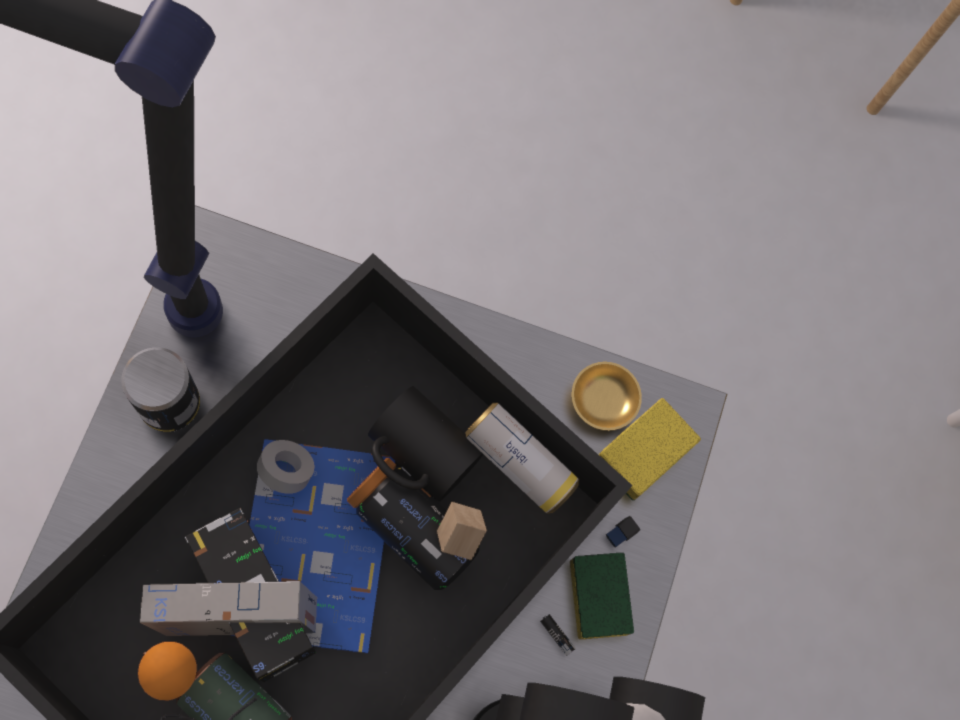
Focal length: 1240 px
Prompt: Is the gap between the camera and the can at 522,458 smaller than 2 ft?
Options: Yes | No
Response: No

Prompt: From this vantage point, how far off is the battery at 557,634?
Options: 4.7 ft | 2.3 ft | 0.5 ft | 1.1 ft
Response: 4.7 ft

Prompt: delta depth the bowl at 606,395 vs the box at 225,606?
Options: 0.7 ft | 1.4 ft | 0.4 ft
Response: 0.7 ft

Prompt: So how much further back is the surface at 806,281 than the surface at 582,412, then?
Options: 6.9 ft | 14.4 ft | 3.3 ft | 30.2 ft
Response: 3.3 ft

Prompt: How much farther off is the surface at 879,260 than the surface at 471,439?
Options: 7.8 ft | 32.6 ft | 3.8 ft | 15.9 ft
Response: 3.8 ft

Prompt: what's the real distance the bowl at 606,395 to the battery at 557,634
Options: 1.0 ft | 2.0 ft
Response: 1.0 ft

